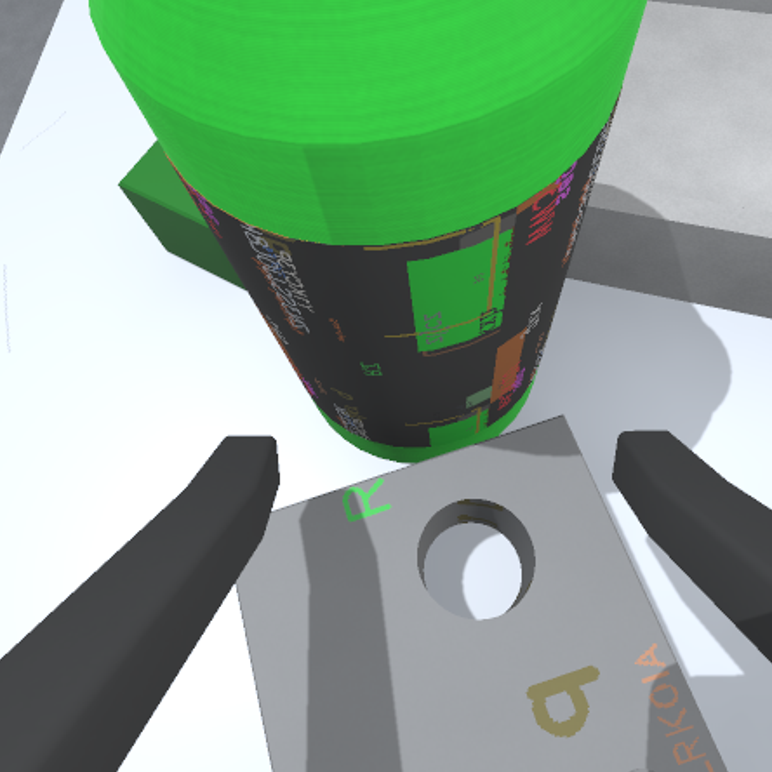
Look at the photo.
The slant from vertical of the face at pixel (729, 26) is 90°.
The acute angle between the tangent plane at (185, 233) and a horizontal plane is 90°.
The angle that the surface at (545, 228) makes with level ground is 90°.
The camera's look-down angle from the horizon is 67°.
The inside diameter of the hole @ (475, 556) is 0.024 m.
